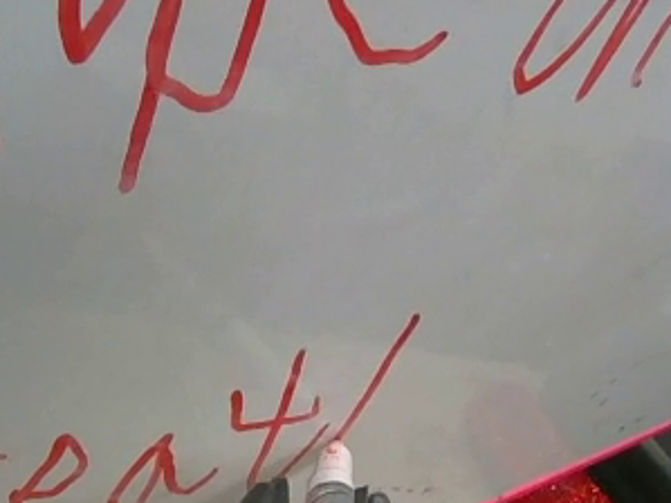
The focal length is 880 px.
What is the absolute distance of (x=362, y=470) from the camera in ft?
0.73

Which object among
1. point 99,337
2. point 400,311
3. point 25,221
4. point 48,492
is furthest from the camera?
point 400,311

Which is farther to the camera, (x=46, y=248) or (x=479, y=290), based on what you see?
(x=479, y=290)

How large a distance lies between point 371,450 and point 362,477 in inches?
0.49

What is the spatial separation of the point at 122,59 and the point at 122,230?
0.088 feet

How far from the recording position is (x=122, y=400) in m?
0.15

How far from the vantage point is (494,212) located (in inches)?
6.73

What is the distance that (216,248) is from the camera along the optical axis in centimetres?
13.7

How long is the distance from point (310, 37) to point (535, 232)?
3.32 inches

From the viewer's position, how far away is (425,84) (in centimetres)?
13.6

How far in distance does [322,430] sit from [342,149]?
82mm

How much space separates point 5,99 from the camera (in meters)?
0.10

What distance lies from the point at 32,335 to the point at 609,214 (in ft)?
0.42

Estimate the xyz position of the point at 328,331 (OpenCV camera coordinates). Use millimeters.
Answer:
(-1, 16, 170)

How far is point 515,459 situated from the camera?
0.936ft

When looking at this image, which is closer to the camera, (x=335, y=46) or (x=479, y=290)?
(x=335, y=46)

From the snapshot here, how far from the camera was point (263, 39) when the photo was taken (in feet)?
0.38

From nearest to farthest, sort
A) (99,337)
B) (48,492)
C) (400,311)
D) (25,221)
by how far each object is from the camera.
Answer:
(25,221)
(99,337)
(48,492)
(400,311)

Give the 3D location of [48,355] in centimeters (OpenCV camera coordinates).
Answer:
(-4.3, 1.6, 13.3)

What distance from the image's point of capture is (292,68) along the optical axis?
0.12m

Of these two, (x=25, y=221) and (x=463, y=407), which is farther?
(x=463, y=407)

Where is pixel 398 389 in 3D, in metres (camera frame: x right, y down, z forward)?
(0.015, 0.032, 0.203)

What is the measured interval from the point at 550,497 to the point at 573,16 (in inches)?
10.51
